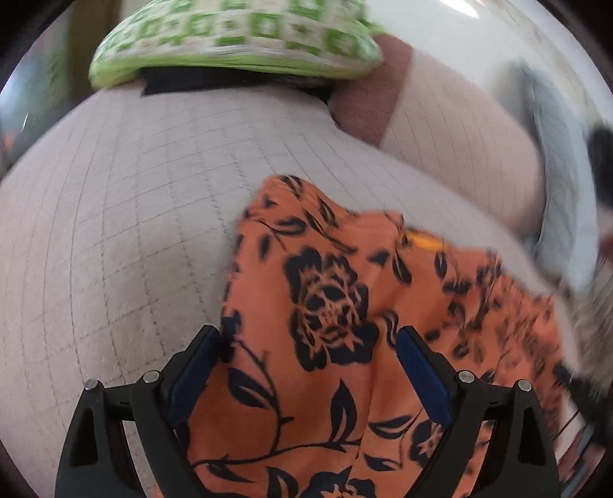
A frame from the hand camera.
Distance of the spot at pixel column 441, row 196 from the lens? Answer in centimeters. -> 35.4 cm.
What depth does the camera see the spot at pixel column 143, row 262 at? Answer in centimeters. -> 15.5 cm.
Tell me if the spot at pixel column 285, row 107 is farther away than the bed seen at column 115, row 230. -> Yes.
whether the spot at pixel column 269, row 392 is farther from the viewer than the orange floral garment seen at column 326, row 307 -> No.
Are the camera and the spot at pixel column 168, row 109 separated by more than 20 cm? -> Yes.
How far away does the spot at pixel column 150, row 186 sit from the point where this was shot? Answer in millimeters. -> 192 mm.
